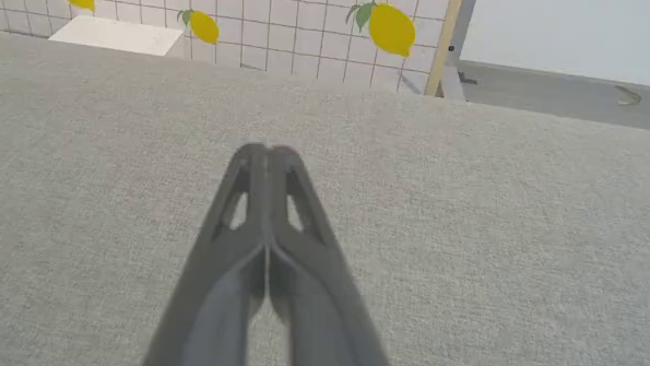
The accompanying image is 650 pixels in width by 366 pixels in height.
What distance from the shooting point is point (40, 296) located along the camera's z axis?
0.245 m

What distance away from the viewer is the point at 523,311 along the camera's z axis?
0.282 metres

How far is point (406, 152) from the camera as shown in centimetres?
37.5

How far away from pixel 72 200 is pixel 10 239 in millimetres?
39

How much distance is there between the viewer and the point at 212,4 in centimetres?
91.6

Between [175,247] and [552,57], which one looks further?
[552,57]

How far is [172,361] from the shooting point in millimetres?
63

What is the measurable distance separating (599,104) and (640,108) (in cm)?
8.0

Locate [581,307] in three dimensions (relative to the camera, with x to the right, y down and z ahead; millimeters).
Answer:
(122, 59, 289)

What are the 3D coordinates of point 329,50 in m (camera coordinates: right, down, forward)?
(0.008, -0.234, 0.951)

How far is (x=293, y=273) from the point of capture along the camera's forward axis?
0.078 metres

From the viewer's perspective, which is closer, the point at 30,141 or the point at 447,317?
the point at 447,317

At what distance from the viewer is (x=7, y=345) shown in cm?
22.6

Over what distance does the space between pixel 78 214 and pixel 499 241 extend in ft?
0.759

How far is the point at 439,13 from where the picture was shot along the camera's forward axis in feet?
2.909

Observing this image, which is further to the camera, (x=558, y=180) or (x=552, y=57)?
(x=552, y=57)

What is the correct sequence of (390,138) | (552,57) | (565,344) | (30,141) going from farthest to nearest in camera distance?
(552,57), (390,138), (30,141), (565,344)

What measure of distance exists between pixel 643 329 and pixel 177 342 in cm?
28.0

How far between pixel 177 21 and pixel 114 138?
0.670 meters

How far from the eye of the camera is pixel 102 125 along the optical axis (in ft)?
1.160

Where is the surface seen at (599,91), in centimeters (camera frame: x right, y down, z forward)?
(54.8, -18.9, 115.8)

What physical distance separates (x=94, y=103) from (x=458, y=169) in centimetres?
25.6

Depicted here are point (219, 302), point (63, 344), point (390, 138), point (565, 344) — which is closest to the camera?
point (219, 302)
